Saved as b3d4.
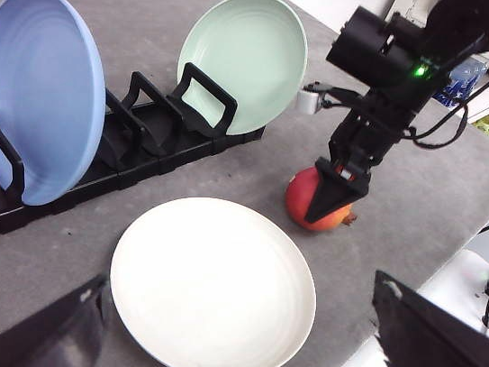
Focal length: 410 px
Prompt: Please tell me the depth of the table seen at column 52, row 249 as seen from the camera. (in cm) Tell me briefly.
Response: The camera is 40.0 cm from the table seen at column 52, row 249.

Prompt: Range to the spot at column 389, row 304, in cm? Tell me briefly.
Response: Its depth is about 11.0 cm.

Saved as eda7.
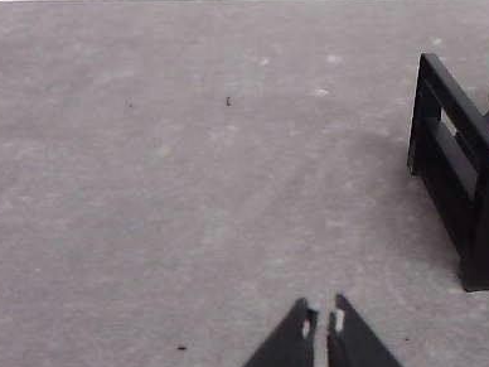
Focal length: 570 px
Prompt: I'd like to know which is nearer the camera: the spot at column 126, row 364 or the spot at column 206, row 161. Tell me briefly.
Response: the spot at column 126, row 364

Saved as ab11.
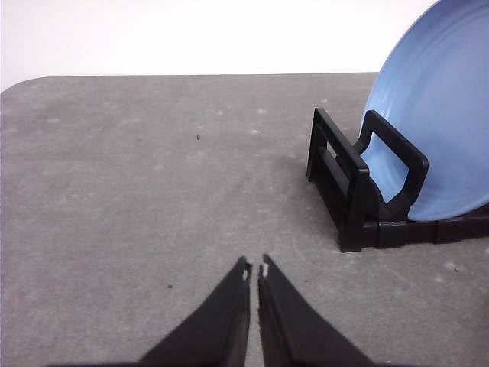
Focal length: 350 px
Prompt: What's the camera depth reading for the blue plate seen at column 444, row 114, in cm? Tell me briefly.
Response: Depth: 31.3 cm.

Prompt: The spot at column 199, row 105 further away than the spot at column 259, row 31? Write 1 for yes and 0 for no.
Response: 0

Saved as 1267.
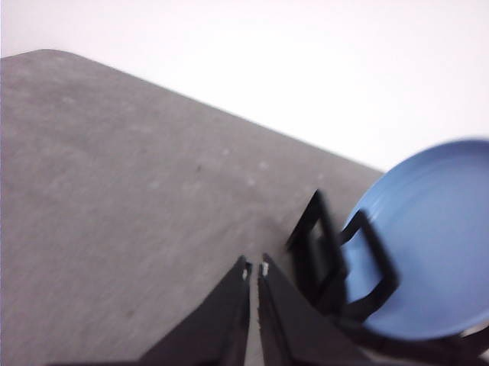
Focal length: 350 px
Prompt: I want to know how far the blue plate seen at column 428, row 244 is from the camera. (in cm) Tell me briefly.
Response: Maybe 33.8 cm.

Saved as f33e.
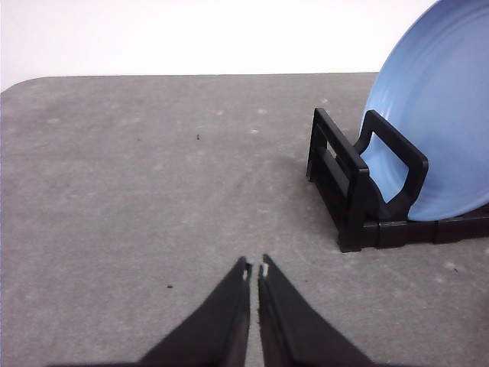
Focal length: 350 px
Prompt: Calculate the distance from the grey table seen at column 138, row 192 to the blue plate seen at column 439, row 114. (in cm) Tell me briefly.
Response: I get 29.8 cm.

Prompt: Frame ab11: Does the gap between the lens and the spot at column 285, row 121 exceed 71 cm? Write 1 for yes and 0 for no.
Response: 0

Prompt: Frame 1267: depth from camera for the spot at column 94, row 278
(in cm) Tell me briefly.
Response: The depth is 27.0 cm.

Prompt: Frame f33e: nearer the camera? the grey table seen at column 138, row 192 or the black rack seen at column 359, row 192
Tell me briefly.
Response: The nearer one is the black rack.

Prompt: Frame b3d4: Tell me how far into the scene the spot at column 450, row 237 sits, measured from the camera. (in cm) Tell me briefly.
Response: Around 59.9 cm.

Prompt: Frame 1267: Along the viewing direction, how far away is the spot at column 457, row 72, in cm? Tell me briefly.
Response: I'd say 66.9 cm.

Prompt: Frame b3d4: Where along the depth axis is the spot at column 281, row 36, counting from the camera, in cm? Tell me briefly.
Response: The camera is 57.9 cm from the spot at column 281, row 36.

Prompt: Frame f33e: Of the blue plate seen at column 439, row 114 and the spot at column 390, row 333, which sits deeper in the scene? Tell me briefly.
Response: My answer is the blue plate seen at column 439, row 114.

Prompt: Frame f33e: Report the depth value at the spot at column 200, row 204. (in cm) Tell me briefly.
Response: 33.9 cm.

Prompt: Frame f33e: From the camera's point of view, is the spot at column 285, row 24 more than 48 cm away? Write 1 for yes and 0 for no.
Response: 1

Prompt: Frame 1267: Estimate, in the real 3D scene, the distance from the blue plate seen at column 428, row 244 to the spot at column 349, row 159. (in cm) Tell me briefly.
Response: That's roughly 43.4 cm.

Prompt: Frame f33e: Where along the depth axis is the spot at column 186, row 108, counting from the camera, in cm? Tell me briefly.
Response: The camera is 54.8 cm from the spot at column 186, row 108.

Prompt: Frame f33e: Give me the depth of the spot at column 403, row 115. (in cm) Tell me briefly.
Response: The depth is 35.6 cm.

